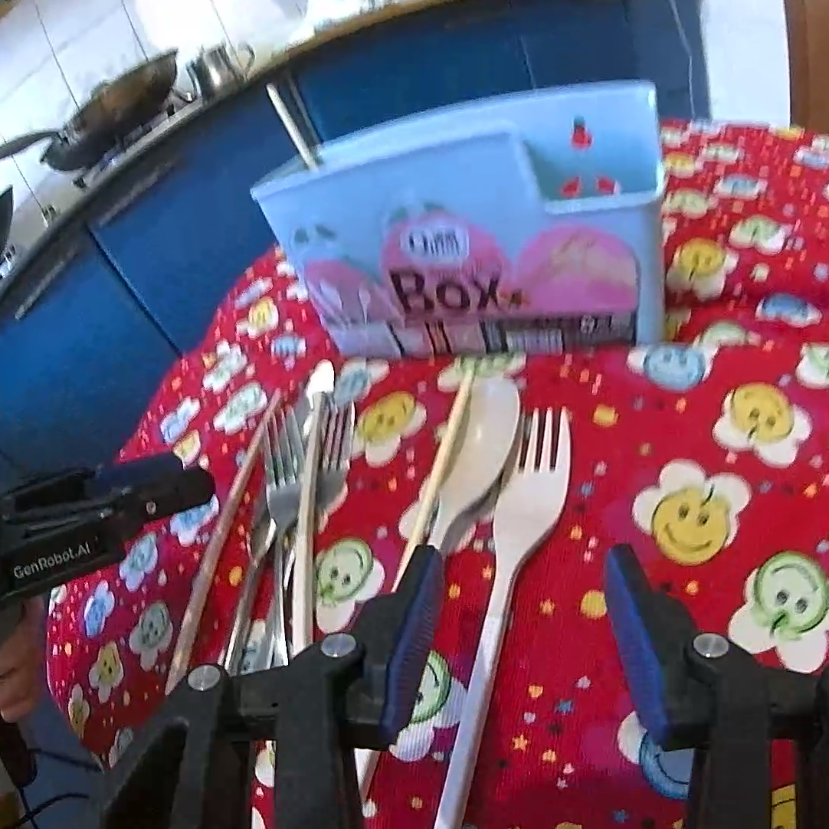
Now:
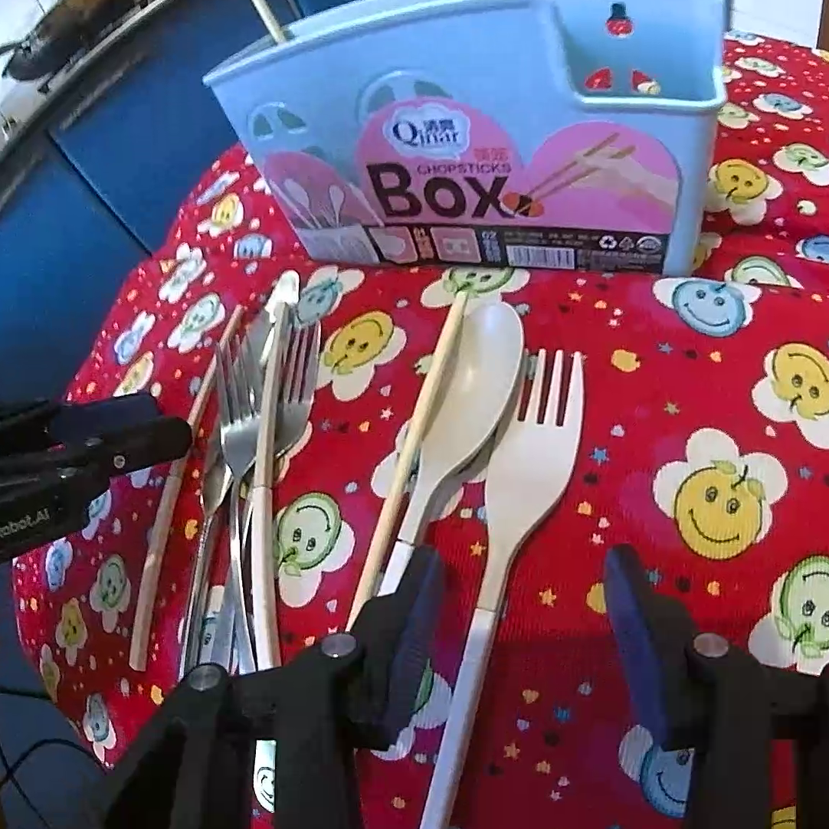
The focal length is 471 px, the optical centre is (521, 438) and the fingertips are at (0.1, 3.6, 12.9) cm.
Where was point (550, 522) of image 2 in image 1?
[547, 545]
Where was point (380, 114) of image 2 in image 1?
[397, 229]
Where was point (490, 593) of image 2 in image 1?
[497, 606]
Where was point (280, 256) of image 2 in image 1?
[314, 352]
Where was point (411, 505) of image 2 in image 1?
[431, 540]
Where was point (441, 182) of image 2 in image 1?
[449, 284]
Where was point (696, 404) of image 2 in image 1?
[666, 443]
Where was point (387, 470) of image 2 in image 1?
[411, 516]
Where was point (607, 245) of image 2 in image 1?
[587, 327]
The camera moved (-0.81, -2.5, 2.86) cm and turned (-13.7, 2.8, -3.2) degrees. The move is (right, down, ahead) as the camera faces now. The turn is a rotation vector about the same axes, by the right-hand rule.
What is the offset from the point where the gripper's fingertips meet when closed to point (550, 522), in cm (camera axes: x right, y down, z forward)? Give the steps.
In image 1: (547, 545)
Lens distortion: small
Corrected for the turn = (547, 545) rotated by (13.7, -2.8, 3.2) degrees = (521, 431)
Disparity in y = 431 - 522 = -91 px
Pixels from centre = 431 - 438 = -7 px
Depth = (focal length × move down - pixels from centre × move ahead) / disparity = (471 × (-2.5) - (-7) × 2.86) / (-91) = (-1177.5 - (-20.02)) / (-91) = -1157.48 / (-91) = 12.7 cm
Right of the camera = (x - centre x) × depth / focal length = (550 - 521) × 12.7 / 471 = 0.8 cm
Down from the camera = (y - centre y) × depth / focal length = (522 - 438) × 12.7 / 471 = 2.3 cm
From the fingertips = (right, down, depth) - fingertips = (0.8, 2.3, 12.7) - (0.1, 3.6, 12.9) = (0.7, -1.3, -0.2) cm
Is that point where the fingertips would close? maybe
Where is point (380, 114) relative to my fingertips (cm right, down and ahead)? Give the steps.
In image 1: (397, 229)
Lens distortion: too large to triangulate
Estimated depth ≈ 12.2 cm
Right of the camera ≈ -4.6 cm
Down from the camera ≈ -10.6 cm
From the fingertips = (right, down, depth) - fingertips = (-4.6, -10.6, 12.2) - (0.1, 3.6, 12.9) = (-4.7, -14.2, -0.7) cm
Is that point where the fingertips would close? no
